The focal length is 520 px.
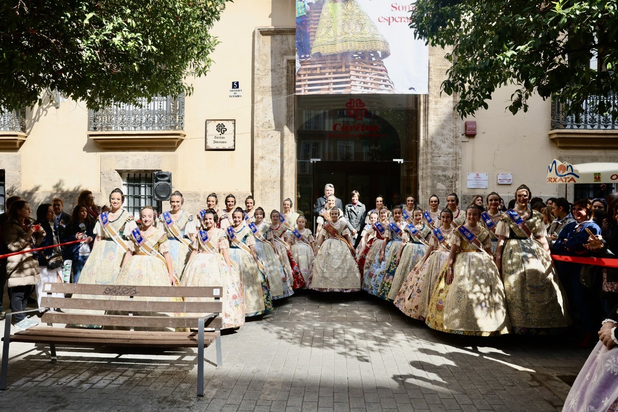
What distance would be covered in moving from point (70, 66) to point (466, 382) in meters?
6.56

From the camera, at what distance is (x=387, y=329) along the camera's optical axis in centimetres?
726

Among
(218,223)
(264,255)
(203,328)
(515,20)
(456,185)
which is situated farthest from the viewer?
(456,185)

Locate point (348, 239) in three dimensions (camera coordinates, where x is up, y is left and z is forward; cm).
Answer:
(-62, -73, 971)

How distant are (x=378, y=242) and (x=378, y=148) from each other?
6107mm

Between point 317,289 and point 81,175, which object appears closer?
point 317,289

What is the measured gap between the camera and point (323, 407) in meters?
4.41

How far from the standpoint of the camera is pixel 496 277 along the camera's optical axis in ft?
21.0

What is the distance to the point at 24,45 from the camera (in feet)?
22.3

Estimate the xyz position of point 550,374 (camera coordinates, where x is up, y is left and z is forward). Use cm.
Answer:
(-172, -246, 531)

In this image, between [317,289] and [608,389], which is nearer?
[608,389]

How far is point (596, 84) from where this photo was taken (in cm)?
643

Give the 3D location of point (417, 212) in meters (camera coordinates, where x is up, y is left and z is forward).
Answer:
(-0.11, -1.85, 8.90)

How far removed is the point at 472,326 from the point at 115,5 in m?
6.53

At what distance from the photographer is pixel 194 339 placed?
500 cm

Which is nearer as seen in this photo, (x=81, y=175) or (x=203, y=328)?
(x=203, y=328)

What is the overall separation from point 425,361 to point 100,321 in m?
3.43

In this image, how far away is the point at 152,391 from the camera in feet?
15.6

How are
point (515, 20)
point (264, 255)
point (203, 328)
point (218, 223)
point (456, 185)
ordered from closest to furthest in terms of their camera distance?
point (203, 328) → point (515, 20) → point (218, 223) → point (264, 255) → point (456, 185)

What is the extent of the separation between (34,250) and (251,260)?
3.00m

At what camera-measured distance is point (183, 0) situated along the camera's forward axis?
8.80 m

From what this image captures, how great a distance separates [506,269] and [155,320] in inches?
166

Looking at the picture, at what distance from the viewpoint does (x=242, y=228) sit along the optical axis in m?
7.70
